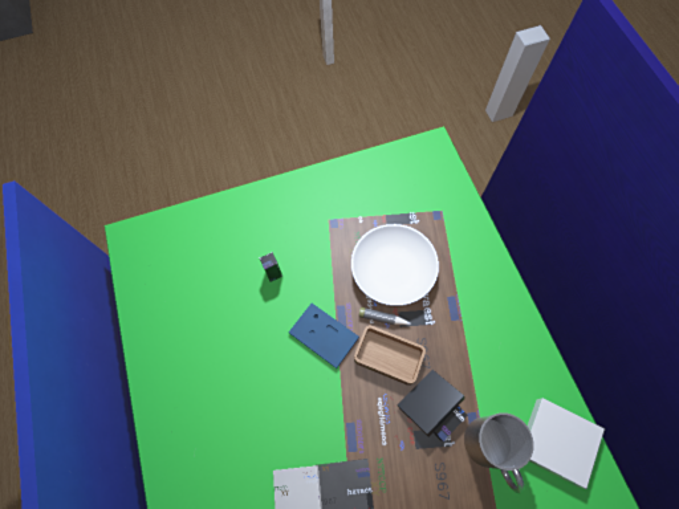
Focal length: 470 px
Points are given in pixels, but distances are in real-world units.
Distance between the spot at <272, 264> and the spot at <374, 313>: 20.4 cm
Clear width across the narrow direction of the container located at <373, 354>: 5.9 cm
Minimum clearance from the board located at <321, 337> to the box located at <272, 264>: 7.9 cm
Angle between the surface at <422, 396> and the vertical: 65 deg
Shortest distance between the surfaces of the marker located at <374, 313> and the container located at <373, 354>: 1.6 cm
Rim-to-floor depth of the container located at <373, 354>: 2.7 cm
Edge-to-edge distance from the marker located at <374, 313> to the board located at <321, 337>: 2.9 cm
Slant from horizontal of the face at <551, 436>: 0 deg
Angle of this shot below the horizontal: 68 deg
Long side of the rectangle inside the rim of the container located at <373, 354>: 10.3 cm
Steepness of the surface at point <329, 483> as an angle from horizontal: 0 deg
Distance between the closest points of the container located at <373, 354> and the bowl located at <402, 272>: 4.5 cm
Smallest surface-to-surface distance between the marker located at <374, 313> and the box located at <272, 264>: 16.1 cm
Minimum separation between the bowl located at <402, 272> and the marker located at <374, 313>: 2.0 cm
